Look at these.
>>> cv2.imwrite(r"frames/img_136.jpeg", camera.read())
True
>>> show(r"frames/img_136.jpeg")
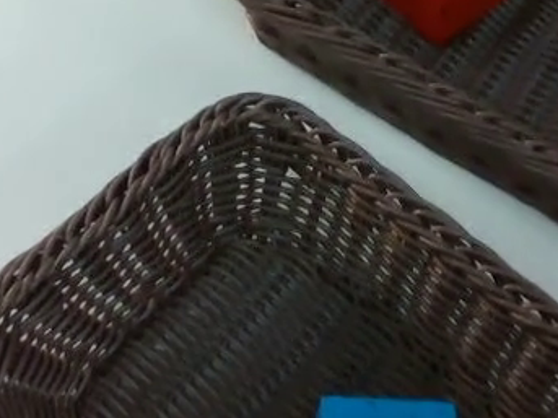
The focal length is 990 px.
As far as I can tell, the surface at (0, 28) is 51.9 centimetres from the camera.
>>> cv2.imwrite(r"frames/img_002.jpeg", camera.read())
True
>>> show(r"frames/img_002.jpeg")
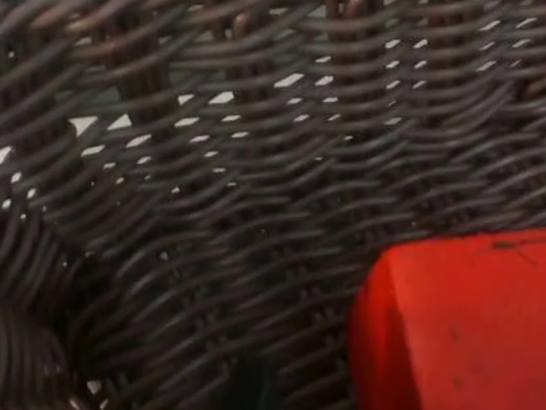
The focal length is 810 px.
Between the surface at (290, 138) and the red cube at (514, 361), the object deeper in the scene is the surface at (290, 138).
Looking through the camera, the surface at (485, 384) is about 11.8 centimetres away.
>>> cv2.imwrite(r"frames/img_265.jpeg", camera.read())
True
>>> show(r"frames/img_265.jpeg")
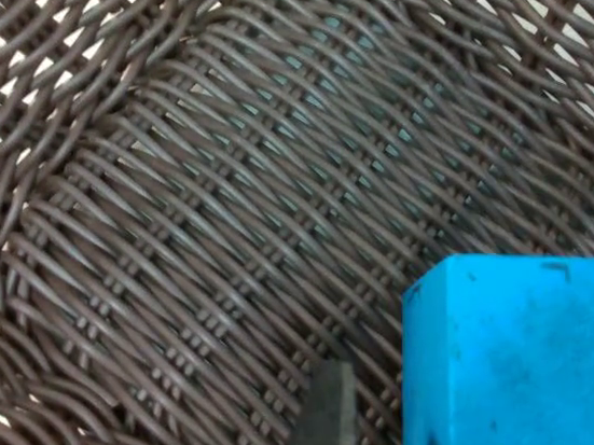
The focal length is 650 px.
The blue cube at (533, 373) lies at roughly 10.3 centimetres from the camera.
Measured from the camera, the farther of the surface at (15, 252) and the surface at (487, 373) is the surface at (15, 252).
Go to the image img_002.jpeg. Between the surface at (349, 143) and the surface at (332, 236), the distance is 2.2 centimetres.
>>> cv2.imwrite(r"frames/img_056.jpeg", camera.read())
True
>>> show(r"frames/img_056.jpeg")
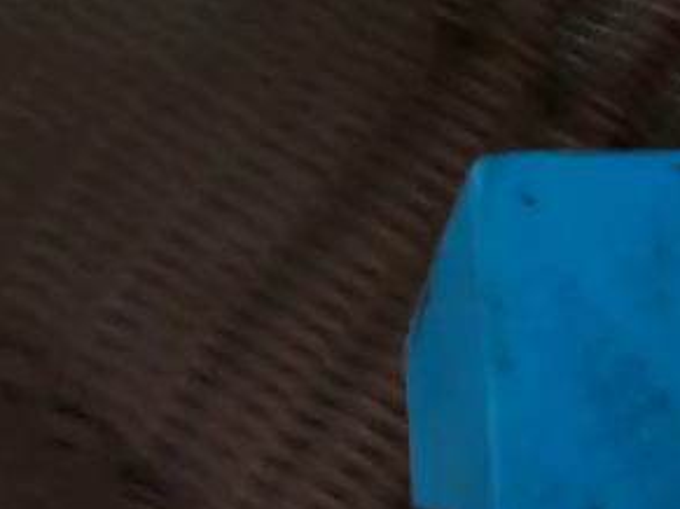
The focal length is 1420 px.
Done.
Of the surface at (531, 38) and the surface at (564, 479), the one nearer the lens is the surface at (564, 479).
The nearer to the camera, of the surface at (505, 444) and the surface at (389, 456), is the surface at (505, 444).
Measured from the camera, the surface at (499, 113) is 32.1 centimetres away.
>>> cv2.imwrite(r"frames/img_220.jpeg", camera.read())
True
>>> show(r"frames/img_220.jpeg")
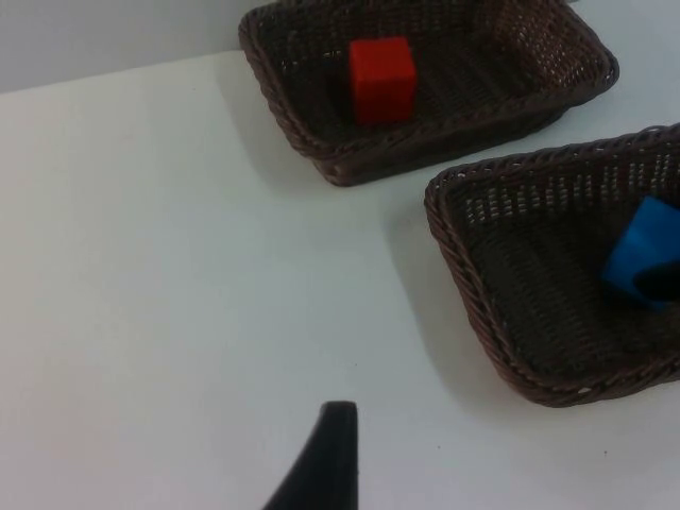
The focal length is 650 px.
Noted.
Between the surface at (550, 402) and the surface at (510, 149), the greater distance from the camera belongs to the surface at (510, 149).
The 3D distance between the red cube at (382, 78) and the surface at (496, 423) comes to 28.3 centimetres.
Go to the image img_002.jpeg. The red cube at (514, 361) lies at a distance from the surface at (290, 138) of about 7.6 centimetres.
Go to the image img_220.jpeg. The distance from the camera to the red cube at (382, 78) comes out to 53.0 centimetres.
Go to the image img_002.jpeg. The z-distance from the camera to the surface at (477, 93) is 18.7 centimetres.
